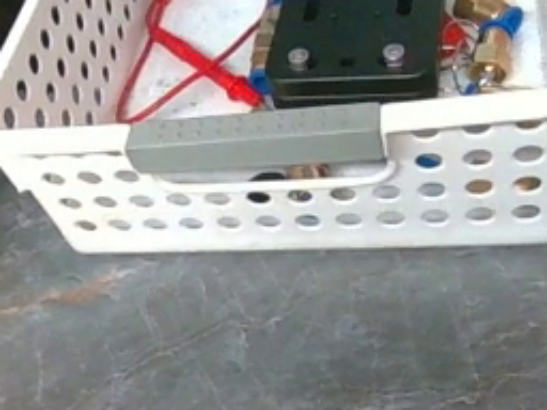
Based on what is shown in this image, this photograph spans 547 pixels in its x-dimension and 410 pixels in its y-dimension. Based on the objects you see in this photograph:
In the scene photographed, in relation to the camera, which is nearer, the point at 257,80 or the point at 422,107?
the point at 422,107

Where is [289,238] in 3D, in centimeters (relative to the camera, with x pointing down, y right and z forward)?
(1.2, 0.5, 31.0)

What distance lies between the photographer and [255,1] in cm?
41.8

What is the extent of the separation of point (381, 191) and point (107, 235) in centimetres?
11.0

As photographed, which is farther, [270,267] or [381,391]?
[270,267]

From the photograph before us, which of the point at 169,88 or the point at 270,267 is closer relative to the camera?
the point at 270,267

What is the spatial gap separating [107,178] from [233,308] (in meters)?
0.068

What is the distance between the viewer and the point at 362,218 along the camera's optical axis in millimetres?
294

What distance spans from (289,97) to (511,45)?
0.097 m

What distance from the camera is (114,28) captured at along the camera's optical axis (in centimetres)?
38.5

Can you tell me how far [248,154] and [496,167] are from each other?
77 mm

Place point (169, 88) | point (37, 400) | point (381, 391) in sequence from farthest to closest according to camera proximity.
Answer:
point (169, 88) → point (37, 400) → point (381, 391)

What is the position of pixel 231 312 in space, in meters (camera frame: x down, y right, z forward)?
(0.040, -0.016, 0.308)

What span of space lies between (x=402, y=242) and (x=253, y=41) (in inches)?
5.58

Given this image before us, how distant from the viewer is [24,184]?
297mm

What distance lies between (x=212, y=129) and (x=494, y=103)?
0.081 meters

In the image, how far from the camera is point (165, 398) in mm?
291

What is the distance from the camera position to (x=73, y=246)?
33.2 centimetres

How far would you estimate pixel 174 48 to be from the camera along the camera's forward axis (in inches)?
15.60

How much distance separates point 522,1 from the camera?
1.240 feet

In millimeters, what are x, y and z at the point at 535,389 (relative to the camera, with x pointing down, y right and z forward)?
(57, 80, 269)

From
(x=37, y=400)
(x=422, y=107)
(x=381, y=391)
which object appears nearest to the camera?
(x=422, y=107)

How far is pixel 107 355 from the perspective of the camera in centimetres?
30.7
